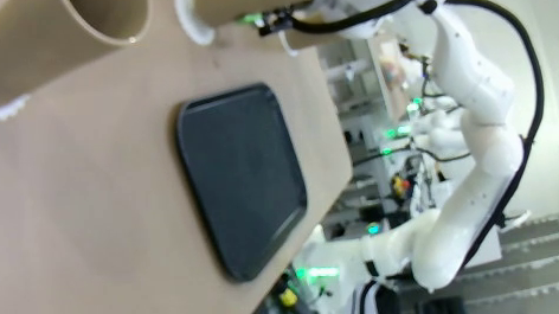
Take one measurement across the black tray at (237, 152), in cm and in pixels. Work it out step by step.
Real span ≈ 26.0 cm
Edge pixels: (218, 95), (272, 257)
Apparent span = √((272 - 218)² + (257 - 95)²) = 171 px
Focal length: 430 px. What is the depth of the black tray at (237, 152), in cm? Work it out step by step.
Depth = focal length × real span / apparent span = 430 × 26.0 / 171 = 65.4 cm
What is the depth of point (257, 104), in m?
0.736
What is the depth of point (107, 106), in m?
0.425
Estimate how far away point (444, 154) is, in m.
2.114
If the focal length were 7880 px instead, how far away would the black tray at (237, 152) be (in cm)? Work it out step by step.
Depth = focal length × real span / apparent span = 7880 × 26.0 / 171 = 1198.1 cm
